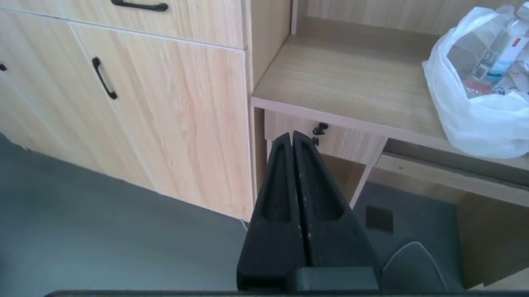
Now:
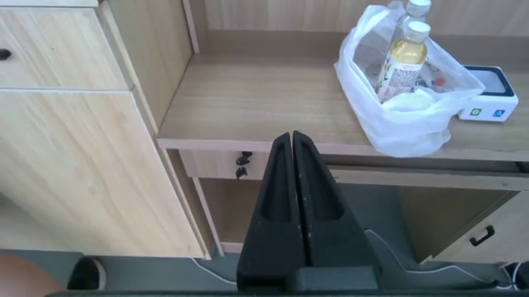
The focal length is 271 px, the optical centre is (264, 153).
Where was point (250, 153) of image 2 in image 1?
[327, 126]
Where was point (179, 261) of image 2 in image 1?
[231, 221]
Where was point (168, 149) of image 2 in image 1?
[255, 108]
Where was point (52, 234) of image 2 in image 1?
[140, 168]
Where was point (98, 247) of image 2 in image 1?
[170, 188]
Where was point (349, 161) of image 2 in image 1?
[418, 155]
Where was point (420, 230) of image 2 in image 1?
[475, 254]
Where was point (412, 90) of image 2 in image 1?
[503, 93]
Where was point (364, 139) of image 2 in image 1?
[440, 132]
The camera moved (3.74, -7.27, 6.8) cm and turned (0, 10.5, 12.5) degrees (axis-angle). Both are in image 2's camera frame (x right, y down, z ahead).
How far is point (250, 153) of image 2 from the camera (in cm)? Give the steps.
Match in image 1: (327, 126)
Lens distortion: small
With the camera's turn undone = (327, 126) rotated by (0, -10.5, -12.5) degrees = (270, 119)
Disparity in y = 119 - 153 = -34 px
Pixels from centre = 119 - 153 = -34 px
Depth = (focal length * move down - pixels from centre * move ahead) / disparity = (271 * (-7.27) - (-34) * 6.8) / (-34) = (-1970.17 - (-231.2)) / (-34) = -1738.97 / (-34) = 51.1 cm
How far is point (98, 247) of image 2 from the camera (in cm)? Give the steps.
Match in image 1: (170, 188)
Lens distortion: small
With the camera's turn undone = (170, 188) rotated by (0, -10.5, -12.5) degrees = (121, 218)
Disparity in y = 218 - 247 = -29 px
Pixels from centre = 218 - 153 = 65 px
Depth = (focal length * move down - pixels from centre * move ahead) / disparity = (271 * (-7.27) - 65 * 6.8) / (-29) = (-1970.17 - 442) / (-29) = -2412.17 / (-29) = 83.2 cm
